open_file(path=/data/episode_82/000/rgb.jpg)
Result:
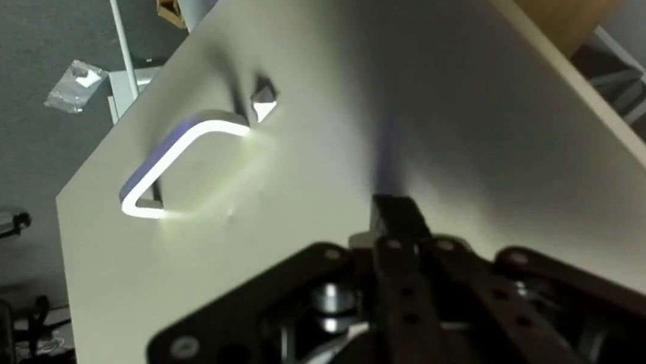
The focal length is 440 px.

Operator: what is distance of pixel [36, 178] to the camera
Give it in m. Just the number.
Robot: 1.97
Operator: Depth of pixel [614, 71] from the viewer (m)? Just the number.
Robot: 1.16
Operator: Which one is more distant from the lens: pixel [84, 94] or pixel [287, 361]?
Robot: pixel [84, 94]
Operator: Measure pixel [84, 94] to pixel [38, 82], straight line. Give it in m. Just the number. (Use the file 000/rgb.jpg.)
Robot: 0.16
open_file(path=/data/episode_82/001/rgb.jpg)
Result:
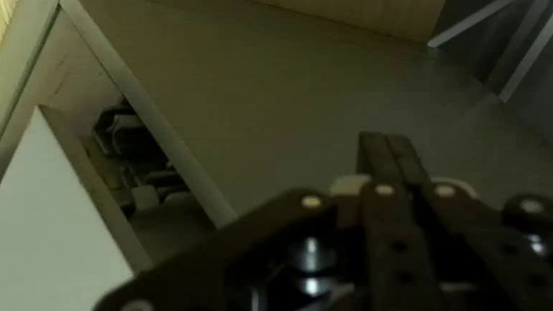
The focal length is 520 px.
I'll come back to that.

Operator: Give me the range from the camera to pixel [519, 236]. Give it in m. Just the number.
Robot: 0.10
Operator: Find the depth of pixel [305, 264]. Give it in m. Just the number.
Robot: 0.12
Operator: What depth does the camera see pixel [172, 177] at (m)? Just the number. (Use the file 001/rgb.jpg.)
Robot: 0.26
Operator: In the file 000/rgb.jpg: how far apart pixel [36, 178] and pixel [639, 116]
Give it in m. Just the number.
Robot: 2.25
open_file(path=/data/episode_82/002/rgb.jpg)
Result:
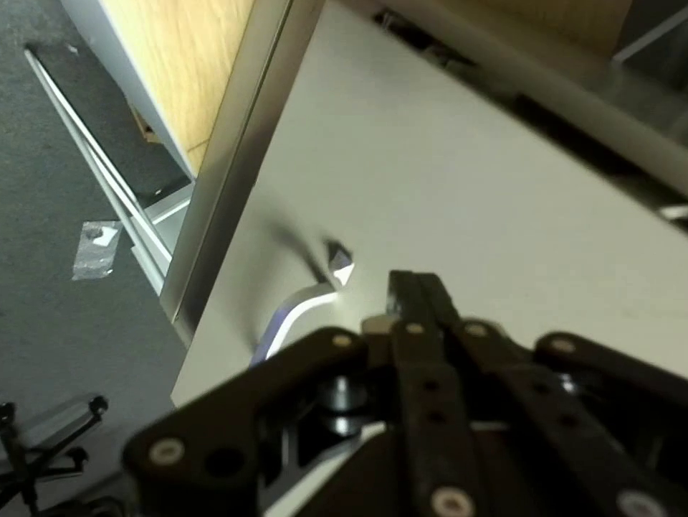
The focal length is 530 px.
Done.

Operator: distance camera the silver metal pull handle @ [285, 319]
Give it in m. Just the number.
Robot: 0.29
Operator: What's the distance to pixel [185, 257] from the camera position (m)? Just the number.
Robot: 0.51
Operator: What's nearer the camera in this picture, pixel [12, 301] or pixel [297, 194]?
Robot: pixel [297, 194]
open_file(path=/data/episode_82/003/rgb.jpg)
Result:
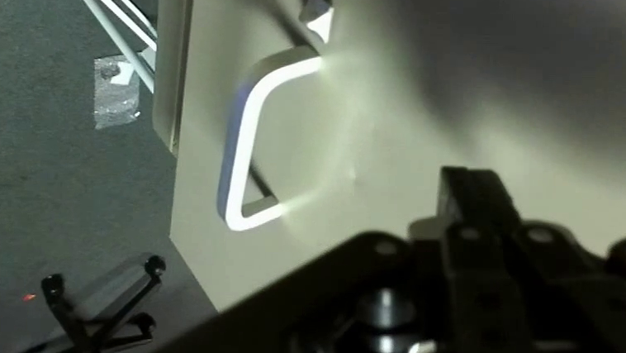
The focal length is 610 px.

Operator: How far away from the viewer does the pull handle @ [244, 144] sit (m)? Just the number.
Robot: 0.26
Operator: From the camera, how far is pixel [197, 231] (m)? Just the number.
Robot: 0.40
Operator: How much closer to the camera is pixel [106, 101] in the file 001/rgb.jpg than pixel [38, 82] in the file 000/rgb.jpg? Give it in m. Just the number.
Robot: 1.28
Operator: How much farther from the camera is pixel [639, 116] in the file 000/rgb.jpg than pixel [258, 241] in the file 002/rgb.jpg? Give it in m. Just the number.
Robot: 0.79
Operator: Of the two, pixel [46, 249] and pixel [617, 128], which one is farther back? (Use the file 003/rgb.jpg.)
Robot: pixel [46, 249]
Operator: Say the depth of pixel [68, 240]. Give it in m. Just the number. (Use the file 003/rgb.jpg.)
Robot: 2.16
